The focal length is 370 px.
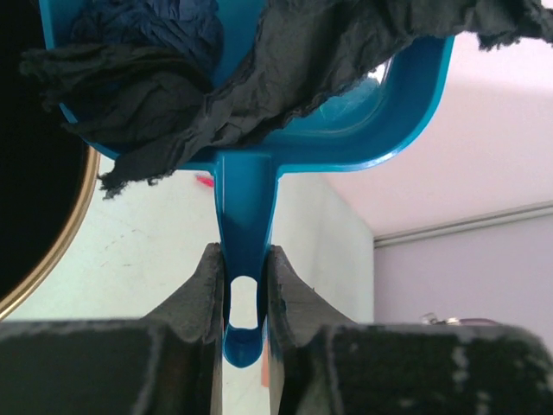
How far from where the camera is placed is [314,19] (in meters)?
0.104

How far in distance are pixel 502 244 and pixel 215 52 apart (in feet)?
3.081

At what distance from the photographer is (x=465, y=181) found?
32.51 inches

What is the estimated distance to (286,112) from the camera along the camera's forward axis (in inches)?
4.36

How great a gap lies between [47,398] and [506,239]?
1.006m

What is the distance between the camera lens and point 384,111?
0.127 metres

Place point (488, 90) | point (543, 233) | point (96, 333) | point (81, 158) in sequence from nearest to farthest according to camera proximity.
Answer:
point (96, 333), point (81, 158), point (488, 90), point (543, 233)

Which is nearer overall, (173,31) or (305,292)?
(305,292)

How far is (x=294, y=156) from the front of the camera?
0.117 meters

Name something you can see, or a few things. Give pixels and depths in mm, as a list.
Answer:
- dustpan (371, 130): 126 mm

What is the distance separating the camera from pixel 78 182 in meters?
0.174

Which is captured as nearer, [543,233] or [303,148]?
[303,148]

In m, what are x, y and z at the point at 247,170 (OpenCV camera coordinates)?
(-0.009, -0.011, 0.114)

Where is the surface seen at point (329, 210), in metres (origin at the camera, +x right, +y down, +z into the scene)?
(0.131, 0.008, 0.938)

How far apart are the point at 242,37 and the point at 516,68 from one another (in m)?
0.627

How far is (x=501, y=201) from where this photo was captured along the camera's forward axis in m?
0.852

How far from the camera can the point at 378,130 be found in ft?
0.410

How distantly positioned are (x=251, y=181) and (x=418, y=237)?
97.5 cm
